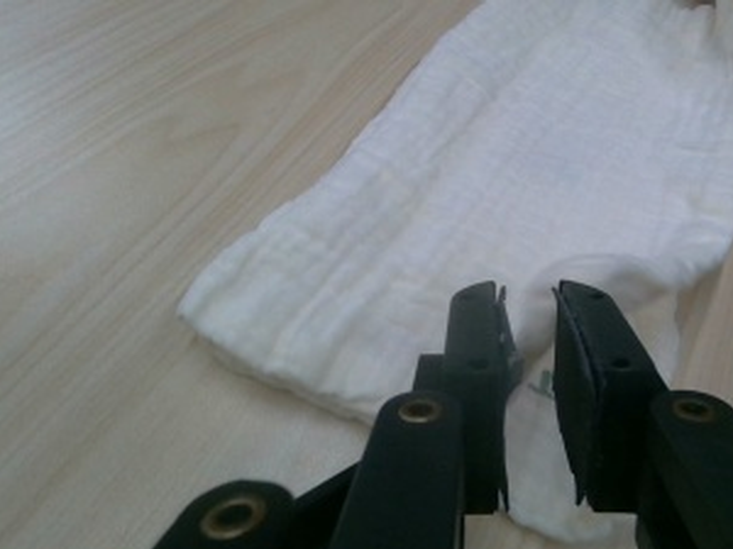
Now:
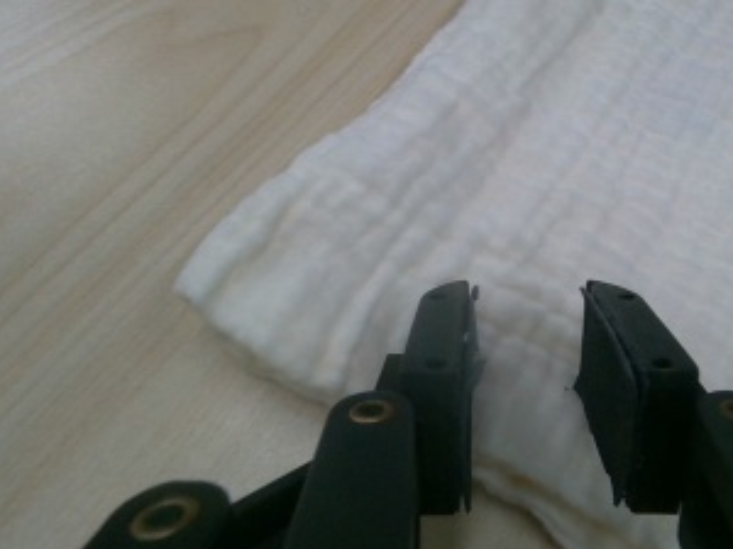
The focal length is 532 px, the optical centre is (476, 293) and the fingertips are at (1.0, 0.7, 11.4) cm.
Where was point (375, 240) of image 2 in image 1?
[317, 271]
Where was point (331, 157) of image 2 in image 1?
[286, 217]
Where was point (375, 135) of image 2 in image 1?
[318, 200]
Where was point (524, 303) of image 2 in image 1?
[429, 313]
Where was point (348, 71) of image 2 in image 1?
[303, 154]
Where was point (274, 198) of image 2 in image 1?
[245, 247]
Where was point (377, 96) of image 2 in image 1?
[325, 171]
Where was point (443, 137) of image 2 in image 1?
[368, 198]
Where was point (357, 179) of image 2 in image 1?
[304, 230]
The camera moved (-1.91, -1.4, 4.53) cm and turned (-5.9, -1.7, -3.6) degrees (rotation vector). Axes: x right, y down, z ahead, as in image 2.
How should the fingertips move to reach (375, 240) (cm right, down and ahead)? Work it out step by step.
In image 1: (317, 271)
Lens distortion: small
With the camera's turn undone = (317, 271) rotated by (5.9, 1.7, 3.6) degrees = (336, 207)
Disparity in x = 336 - 375 = -39 px
Pixels from centre = 336 - 476 = -140 px
Depth = (focal length * move right - pixels from centre * move ahead) / disparity = (532 * (-1.91) - (-140) * 4.53) / (-39) = (-1016.12 - (-634.2)) / (-39) = -381.92 / (-39) = 9.8 cm
Right of the camera = (x - centre x) * depth / focal length = (375 - 476) * 9.8 / 532 = -1.9 cm
Down from the camera = (y - centre y) * depth / focal length = (240 - 293) * 9.8 / 532 = -1.0 cm
Offset = (right, down, depth) - fingertips = (-1.9, -1.0, 9.8) - (1.0, 0.7, 11.4) = (-2.9, -1.7, -1.6) cm
Between the fingers? no
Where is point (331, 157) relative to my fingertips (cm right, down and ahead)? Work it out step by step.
In image 1: (286, 217)
Lens distortion: small, but the parallax is too slight for a reliable depth
Depth ~ 12.7 cm
Right of the camera = (x - centre x) * depth / focal length = (331 - 476) * 12.7 / 532 = -3.5 cm
Down from the camera = (y - centre y) * depth / focal length = (157 - 293) * 12.7 / 532 = -3.2 cm
Offset = (right, down, depth) - fingertips = (-3.5, -3.2, 12.7) - (1.0, 0.7, 11.4) = (-4.5, -3.9, 1.3) cm
Between the fingers? no
